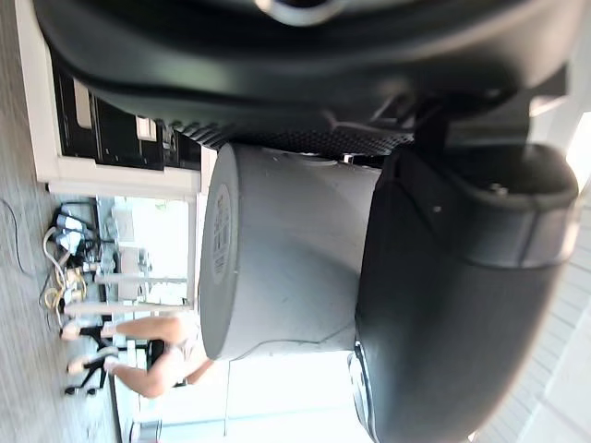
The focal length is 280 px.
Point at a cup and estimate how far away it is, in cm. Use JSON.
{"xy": [287, 264], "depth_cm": 6.7}
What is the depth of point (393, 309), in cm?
5.7
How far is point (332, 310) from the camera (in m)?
0.070
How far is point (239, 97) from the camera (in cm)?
4.8
